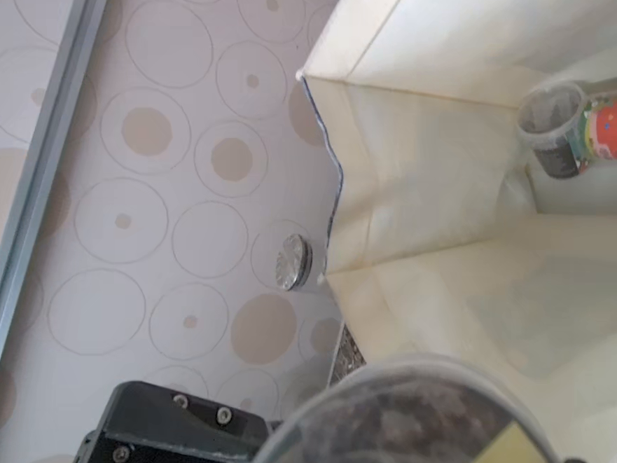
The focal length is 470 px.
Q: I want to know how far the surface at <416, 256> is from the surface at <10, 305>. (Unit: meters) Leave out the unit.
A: 0.483
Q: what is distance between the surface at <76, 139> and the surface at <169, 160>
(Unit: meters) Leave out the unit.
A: 0.103
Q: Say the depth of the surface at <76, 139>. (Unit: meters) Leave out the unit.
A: 0.644
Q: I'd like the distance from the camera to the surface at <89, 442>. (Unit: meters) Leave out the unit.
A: 0.218
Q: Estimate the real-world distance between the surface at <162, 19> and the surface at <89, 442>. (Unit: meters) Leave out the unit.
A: 0.569
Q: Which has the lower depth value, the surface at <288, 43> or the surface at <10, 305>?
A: surface at <10, 305>
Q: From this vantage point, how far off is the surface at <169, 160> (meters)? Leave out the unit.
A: 0.688
